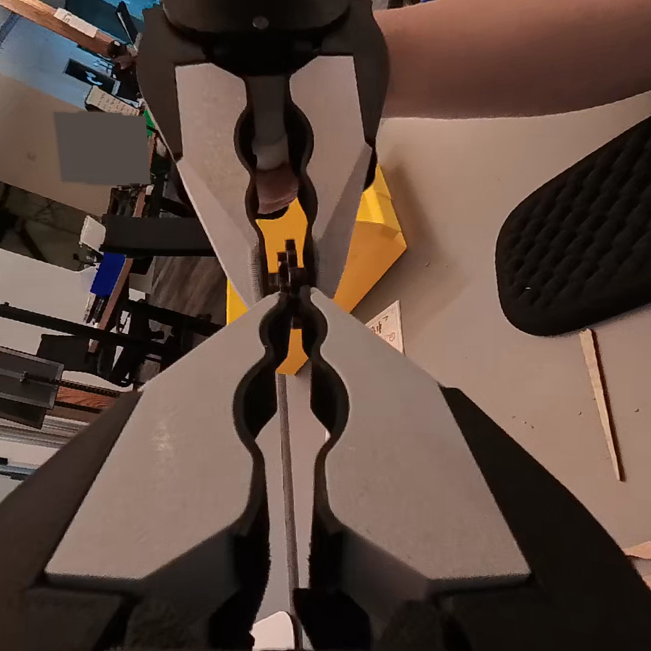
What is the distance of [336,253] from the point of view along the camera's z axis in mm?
166

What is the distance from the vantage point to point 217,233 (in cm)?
16.5

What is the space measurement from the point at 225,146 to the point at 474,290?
1.154 feet

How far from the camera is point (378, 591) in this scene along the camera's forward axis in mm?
68

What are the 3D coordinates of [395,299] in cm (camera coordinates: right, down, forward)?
(7.7, -2.8, 58.2)

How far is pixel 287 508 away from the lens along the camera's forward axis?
64.2cm

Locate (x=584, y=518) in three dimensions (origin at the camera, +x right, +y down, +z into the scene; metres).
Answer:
(0.036, 0.027, 0.073)

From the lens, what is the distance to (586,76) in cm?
30.7

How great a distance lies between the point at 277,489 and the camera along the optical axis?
0.685 metres

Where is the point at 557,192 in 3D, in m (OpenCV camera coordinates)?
(0.177, -0.102, 0.405)

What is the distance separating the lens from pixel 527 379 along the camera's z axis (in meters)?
0.399

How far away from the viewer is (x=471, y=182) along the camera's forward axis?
0.529 metres

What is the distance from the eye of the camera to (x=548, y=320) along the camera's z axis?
380 mm
